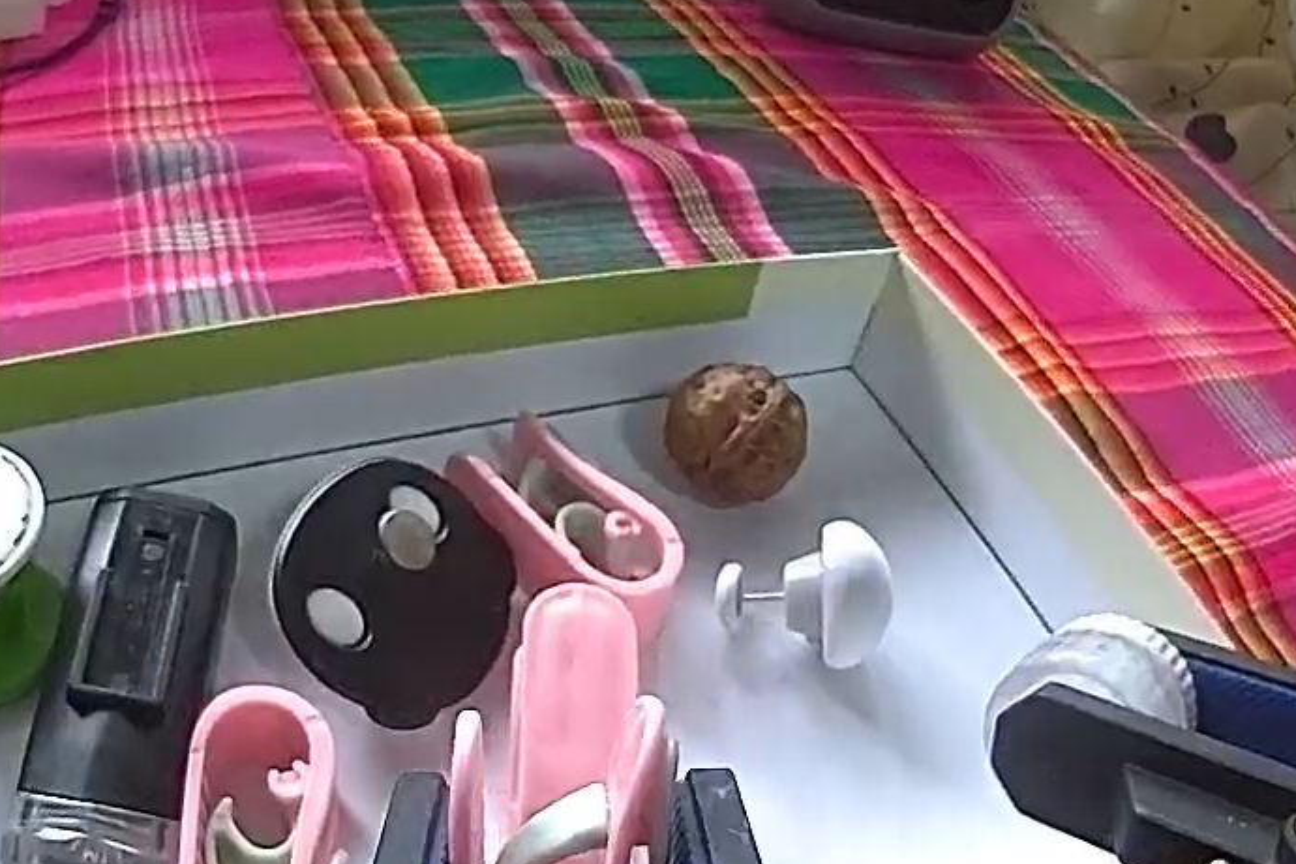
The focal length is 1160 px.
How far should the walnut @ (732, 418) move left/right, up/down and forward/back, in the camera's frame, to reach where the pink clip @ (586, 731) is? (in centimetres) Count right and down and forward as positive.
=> [-2.9, 4.9, -5.6]
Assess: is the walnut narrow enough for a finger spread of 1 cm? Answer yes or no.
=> no
